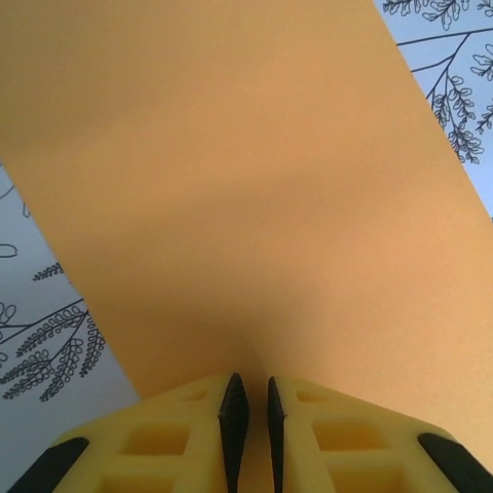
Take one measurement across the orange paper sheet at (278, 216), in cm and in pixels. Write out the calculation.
Actual size: about 9.9 cm
Edges: (97, 322), (436, 125)
Size in the image = sqrt((436 - 97)^2 + (322 - 125)^2) = 392 px
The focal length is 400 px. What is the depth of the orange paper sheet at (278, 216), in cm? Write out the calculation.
Depth = focal length * actual size / size in the image = 400 * 9.9 / 392 = 10.1 cm
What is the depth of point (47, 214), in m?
0.088
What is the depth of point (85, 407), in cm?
8.7
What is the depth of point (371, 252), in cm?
10.1
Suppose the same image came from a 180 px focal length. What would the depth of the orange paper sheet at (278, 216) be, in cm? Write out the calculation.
Depth = focal length * actual size / size in the image = 180 * 9.9 / 392 = 4.5 cm
